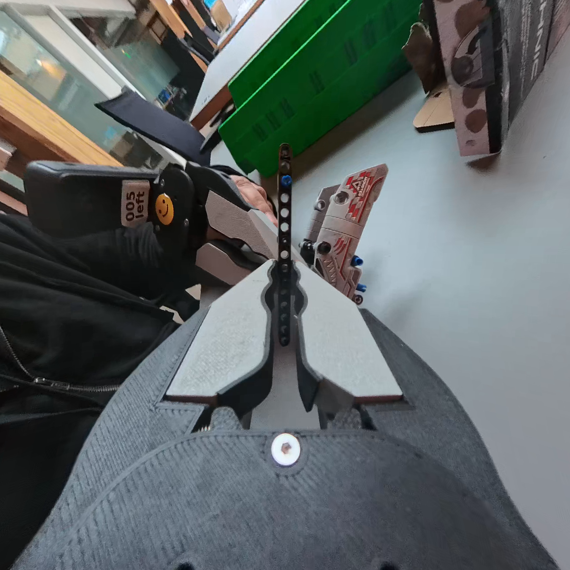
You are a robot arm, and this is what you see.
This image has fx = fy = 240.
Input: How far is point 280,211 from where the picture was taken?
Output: Roughly 131 mm
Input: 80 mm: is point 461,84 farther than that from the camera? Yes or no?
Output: Yes
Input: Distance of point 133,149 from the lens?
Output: Roughly 3891 mm
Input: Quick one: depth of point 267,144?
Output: Roughly 352 mm
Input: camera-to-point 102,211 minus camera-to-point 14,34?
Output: Roughly -2706 mm
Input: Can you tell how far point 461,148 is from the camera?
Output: Roughly 192 mm
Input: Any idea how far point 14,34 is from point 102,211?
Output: Roughly 5078 mm
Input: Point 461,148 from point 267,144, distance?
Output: Roughly 252 mm
